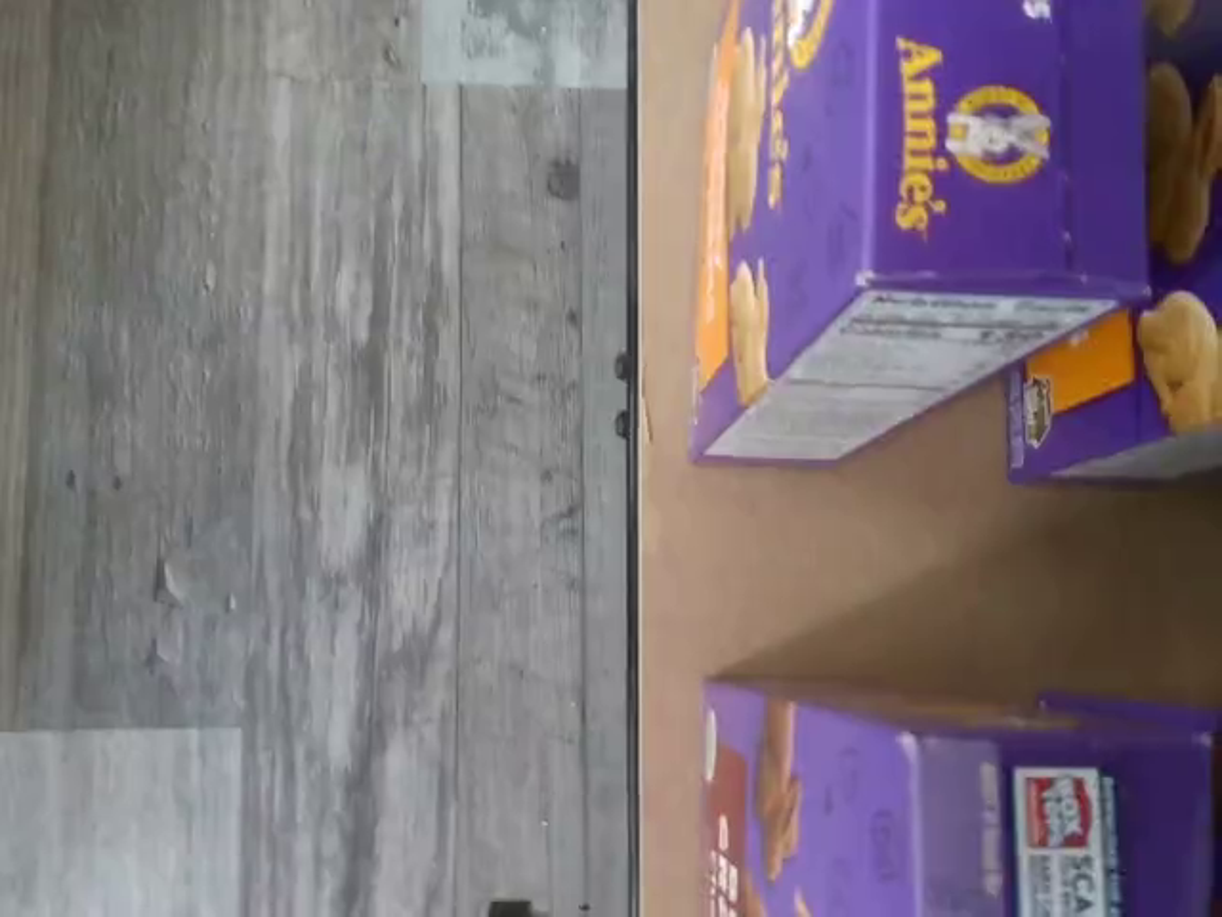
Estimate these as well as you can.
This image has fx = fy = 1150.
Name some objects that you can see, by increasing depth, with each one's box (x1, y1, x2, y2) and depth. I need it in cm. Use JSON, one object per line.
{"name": "purple cracker box", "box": [691, 0, 1148, 462], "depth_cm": 18.0}
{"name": "purple cracker box", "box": [703, 682, 1212, 917], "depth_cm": 21.6}
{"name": "purple cracker box", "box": [1006, 0, 1222, 481], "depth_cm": 30.0}

